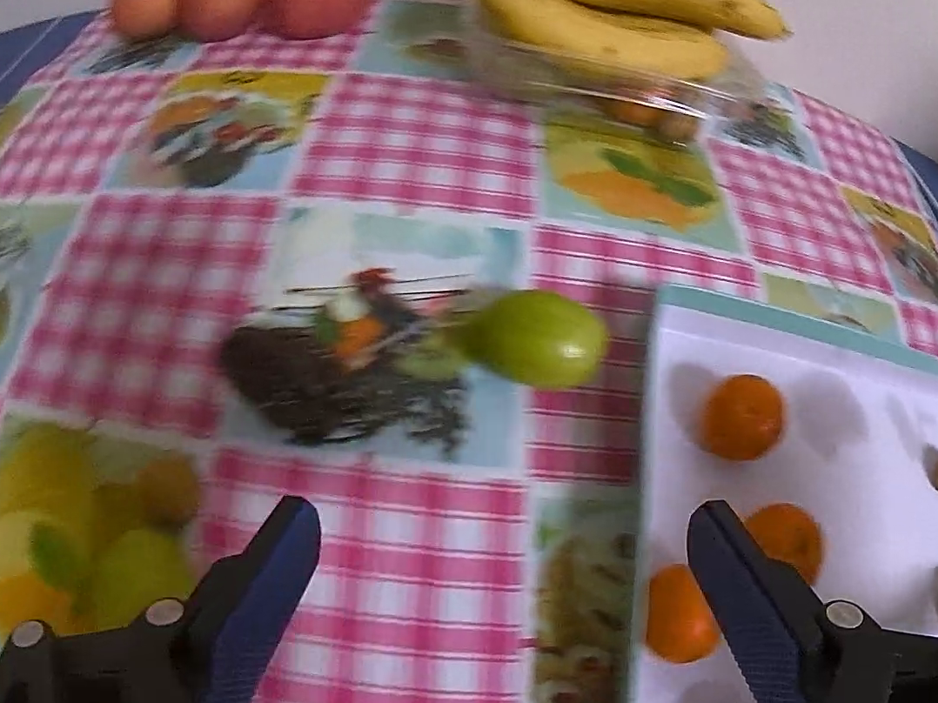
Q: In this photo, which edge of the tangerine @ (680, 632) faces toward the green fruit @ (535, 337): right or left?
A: left
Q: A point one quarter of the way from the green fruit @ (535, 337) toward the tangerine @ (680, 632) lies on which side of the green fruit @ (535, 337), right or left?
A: right
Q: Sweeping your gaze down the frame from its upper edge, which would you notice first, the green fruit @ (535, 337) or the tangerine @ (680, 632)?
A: the green fruit
